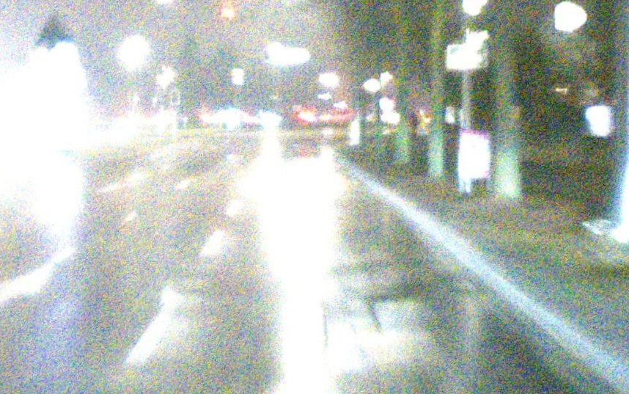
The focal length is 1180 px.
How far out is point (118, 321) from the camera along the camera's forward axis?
9264 mm

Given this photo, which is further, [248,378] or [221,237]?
[221,237]

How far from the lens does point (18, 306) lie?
9.98 m

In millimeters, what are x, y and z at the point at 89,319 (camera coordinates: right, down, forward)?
(-1785, 923, 9477)

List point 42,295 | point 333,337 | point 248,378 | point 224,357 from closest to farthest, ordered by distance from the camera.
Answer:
point 248,378
point 224,357
point 333,337
point 42,295

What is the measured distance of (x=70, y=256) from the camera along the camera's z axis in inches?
538

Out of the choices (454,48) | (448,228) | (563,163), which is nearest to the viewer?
(448,228)

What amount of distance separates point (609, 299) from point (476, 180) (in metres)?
14.1

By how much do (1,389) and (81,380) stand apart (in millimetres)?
507

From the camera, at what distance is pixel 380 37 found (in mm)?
47498

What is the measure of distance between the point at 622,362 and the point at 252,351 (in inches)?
97.1

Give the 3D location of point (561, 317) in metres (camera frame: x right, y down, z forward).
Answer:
(1.85, 0.86, 8.92)

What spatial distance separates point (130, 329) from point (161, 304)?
3.64ft

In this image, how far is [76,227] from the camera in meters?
17.8

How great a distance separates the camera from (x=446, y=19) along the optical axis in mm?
28263

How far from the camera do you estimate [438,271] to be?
12596 mm

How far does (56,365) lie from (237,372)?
1.17m

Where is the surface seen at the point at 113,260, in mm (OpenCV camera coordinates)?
(-2263, 673, 13420)

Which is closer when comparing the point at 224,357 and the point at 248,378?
the point at 248,378

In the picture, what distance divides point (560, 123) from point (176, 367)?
107ft

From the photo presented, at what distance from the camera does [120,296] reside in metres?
10.5

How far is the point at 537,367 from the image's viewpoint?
26.0 feet

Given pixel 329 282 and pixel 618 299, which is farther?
pixel 329 282
